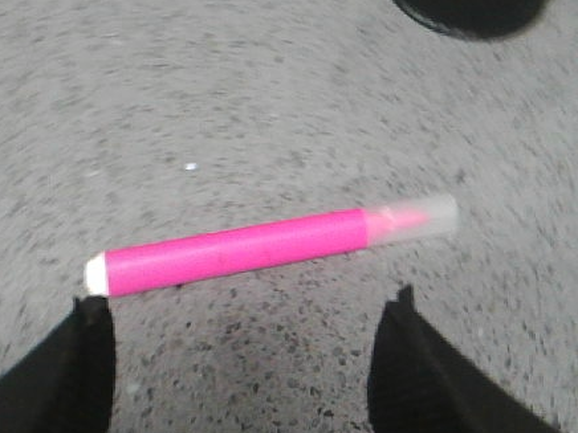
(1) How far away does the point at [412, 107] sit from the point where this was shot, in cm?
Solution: Estimated at 27.6 centimetres.
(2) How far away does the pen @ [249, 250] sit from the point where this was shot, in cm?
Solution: Estimated at 22.3 centimetres.
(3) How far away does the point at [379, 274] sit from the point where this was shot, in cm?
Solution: Estimated at 24.2 centimetres.
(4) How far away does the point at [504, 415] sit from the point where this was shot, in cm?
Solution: Estimated at 8.2 centimetres.
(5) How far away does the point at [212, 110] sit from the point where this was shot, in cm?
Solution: Estimated at 26.1 centimetres.
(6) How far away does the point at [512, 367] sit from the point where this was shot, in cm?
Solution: Estimated at 23.4 centimetres.
